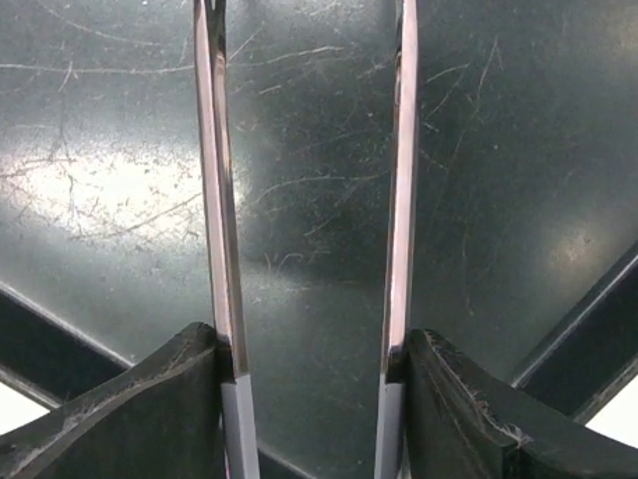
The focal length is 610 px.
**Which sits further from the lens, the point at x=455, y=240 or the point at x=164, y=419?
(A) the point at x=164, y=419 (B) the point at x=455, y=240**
(B) the point at x=455, y=240

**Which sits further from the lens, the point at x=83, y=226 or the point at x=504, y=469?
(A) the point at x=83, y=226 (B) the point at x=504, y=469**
(A) the point at x=83, y=226

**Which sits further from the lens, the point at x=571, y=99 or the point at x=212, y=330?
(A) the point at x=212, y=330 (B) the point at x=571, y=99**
(B) the point at x=571, y=99

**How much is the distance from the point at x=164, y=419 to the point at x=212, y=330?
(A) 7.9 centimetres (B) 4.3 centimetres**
(B) 4.3 centimetres

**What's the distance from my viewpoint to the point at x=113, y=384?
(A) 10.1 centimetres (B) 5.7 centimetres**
(A) 10.1 centimetres

